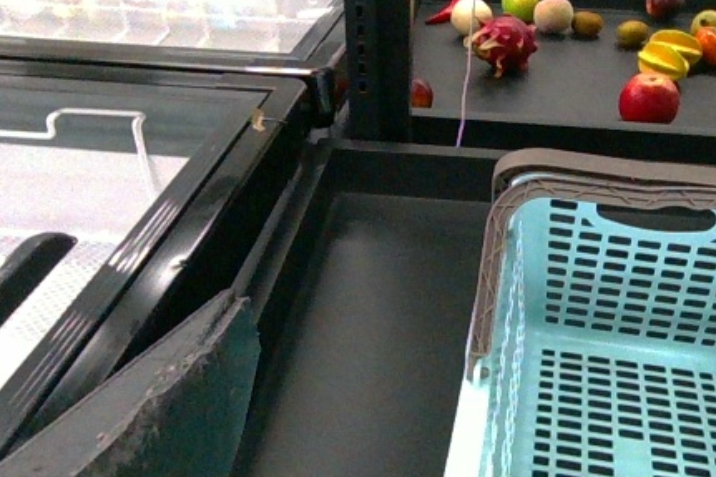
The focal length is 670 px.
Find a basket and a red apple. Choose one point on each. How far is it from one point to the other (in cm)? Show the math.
Basket: at (635, 431), depth: about 60.8 cm
Red apple: at (648, 98), depth: about 109.0 cm
Offset across the image: about 39.8 cm
Depth offset = 109.0 - 60.8 = 48.2 cm
Straight-line distance = sqrt(offset across the image^2 + depth offset^2) = sqrt(39.8^2 + 48.2^2) = 62.5 cm
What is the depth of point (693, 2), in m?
1.60
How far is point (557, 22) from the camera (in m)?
1.46
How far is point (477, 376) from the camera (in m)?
0.41
